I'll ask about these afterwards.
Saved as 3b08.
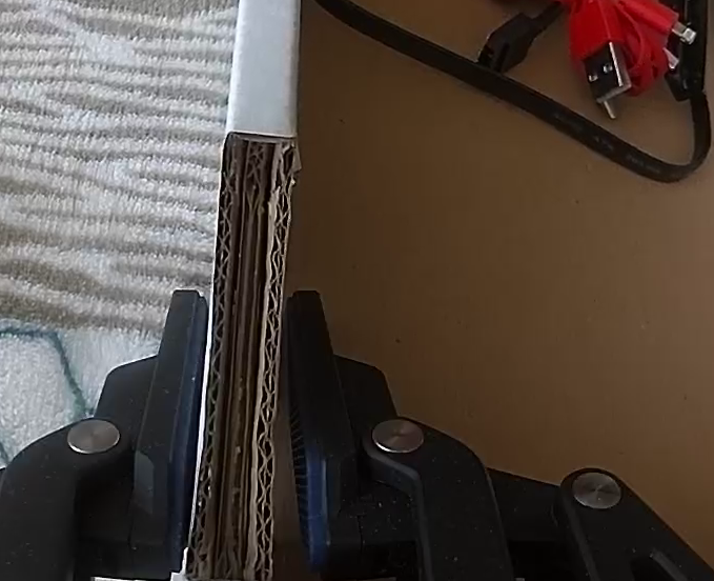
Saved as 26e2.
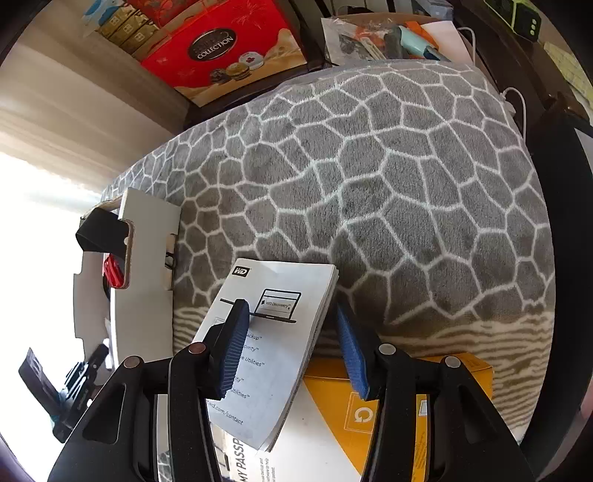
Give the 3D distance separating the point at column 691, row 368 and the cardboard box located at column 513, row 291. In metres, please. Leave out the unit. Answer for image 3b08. 0.058
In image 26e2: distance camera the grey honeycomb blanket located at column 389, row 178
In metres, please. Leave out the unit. 0.132
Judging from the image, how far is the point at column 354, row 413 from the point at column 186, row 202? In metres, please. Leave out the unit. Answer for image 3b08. 0.074
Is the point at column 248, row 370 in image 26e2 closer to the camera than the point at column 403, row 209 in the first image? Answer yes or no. Yes.
